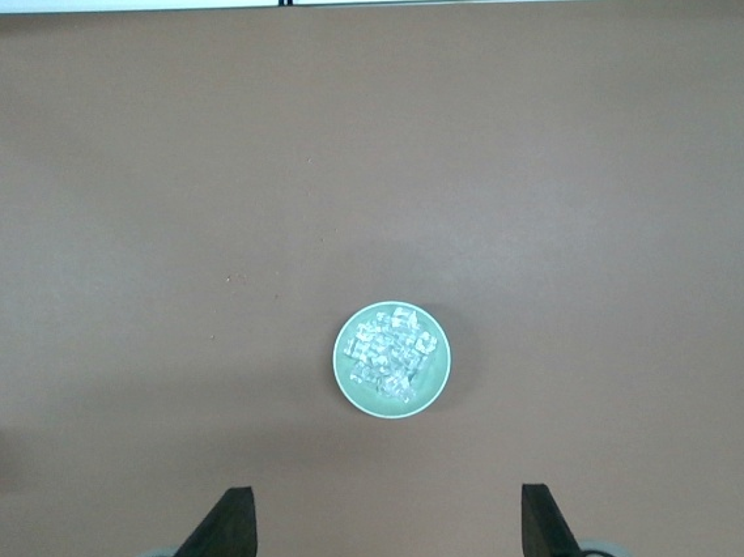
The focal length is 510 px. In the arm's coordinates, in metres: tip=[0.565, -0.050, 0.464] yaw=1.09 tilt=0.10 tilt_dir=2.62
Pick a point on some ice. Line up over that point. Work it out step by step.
Ice: pixel (394, 353)
Going straight down, the gripper lands at: (407, 358)
Offset right in the picture ≈ -0.016 m
Offset up in the picture ≈ 0.005 m
Picture right, in the arm's axes = (cos(yaw), sin(yaw)) = (cos(1.09), sin(1.09)) = (0.462, 0.887)
Picture up, in the arm's axes = (-sin(yaw), cos(yaw)) = (-0.887, 0.462)
Move = offset right * picture right + offset up * picture up = -0.016 * (0.462, 0.887) + 0.005 * (-0.887, 0.462) = (-0.012, -0.012) m
Target = tip + move = (0.565, -0.050) + (-0.012, -0.012) = (0.553, -0.062) m
Distance to move = sqrt((-0.012)^2 + (-0.012)^2) = 0.017 m
Lined up before the move (within 0.02 m)? 0.017 < 0.02, so yes
